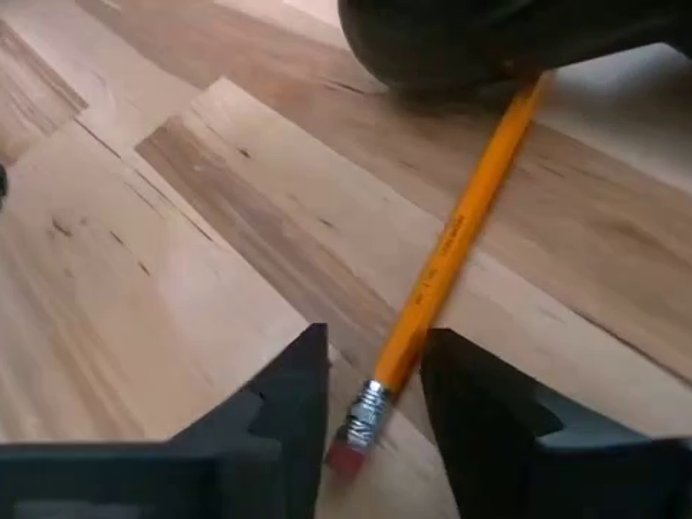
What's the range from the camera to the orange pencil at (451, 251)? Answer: 0.095m
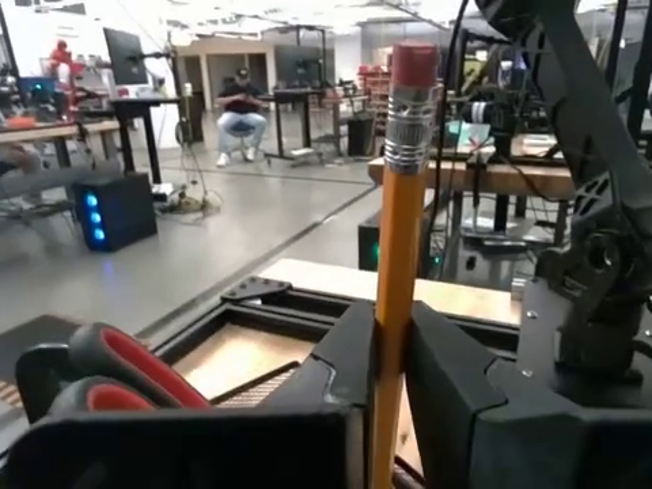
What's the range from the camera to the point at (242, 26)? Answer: 4.889m
